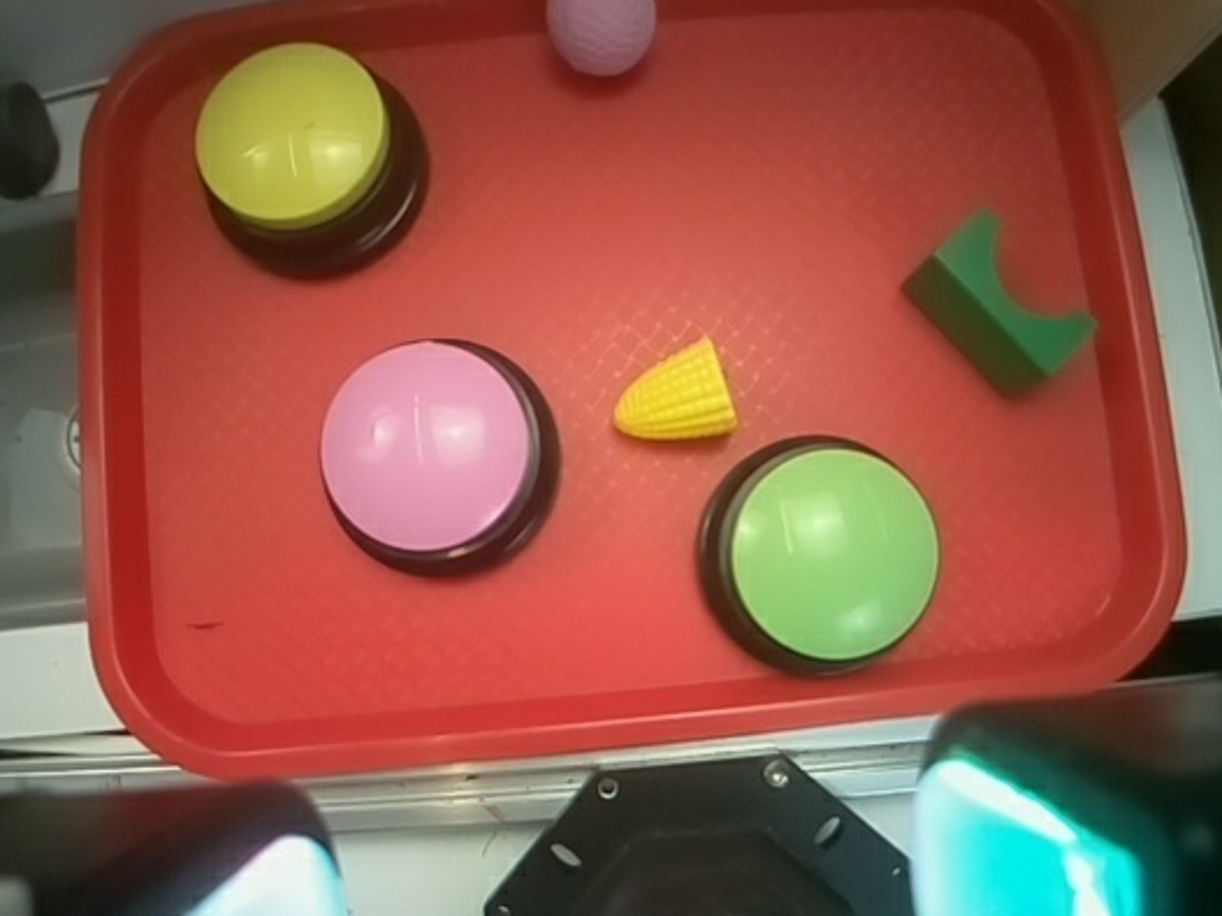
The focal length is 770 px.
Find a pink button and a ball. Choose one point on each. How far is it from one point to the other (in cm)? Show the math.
Pink button: pixel (420, 451), depth ~ 26.4 cm
Ball: pixel (599, 26), depth ~ 27.7 cm
Gap in the image plane ~ 17.3 cm
Depth gap = 27.7 - 26.4 = 1.3 cm
Straight-line distance = sqrt(gap in the image plane**2 + depth gap**2) = sqrt(17.3**2 + 1.3**2) = 17.3 cm
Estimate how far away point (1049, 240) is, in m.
0.306
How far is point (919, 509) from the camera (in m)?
0.261
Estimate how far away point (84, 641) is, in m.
0.286
